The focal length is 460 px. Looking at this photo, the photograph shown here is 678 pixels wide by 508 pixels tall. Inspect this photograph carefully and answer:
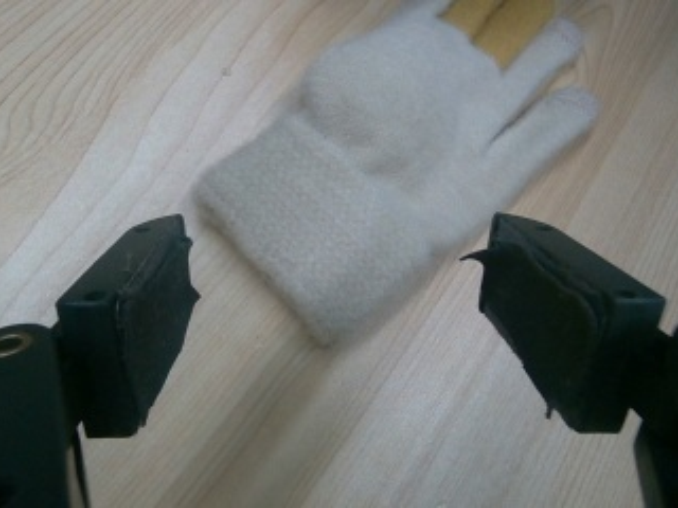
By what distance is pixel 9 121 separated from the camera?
0.541ft

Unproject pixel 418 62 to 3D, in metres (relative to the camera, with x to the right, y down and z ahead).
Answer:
(0.031, -0.076, 0.184)

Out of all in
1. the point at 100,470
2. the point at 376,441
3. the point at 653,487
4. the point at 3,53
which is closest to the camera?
the point at 653,487

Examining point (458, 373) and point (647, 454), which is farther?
point (458, 373)

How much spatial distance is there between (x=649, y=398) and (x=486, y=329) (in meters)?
0.10

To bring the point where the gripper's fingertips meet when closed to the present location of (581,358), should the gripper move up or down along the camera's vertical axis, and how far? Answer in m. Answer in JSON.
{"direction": "down", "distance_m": 0.021}

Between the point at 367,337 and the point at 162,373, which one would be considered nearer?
the point at 162,373

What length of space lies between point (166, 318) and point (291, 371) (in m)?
0.07

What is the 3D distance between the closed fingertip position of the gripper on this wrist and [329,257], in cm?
5.2

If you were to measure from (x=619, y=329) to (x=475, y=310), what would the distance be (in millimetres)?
106

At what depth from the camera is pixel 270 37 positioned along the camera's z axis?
201mm

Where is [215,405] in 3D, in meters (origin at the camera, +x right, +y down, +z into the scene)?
(-0.040, 0.049, 0.147)

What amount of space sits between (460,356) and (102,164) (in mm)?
150

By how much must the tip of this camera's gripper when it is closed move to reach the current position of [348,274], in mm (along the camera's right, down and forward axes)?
(6, 12, 52)

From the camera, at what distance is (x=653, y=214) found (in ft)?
0.69

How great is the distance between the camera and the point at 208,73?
0.19 m

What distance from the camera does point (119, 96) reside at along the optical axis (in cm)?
17.7

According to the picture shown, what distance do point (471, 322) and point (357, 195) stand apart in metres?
0.06

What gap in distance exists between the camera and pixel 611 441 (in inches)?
6.72

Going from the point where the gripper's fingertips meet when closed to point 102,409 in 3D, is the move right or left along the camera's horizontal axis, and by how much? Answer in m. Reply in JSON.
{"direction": "left", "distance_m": 0.036}

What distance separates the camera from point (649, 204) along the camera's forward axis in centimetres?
21.1

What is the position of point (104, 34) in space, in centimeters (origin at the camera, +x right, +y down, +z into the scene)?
(-9.8, -9.2, 18.6)

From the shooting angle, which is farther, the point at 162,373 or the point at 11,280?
the point at 11,280

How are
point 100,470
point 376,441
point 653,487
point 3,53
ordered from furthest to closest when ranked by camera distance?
point 3,53
point 376,441
point 100,470
point 653,487

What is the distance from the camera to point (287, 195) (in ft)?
0.54

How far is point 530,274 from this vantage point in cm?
9.0

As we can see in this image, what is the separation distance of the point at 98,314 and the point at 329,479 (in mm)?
106
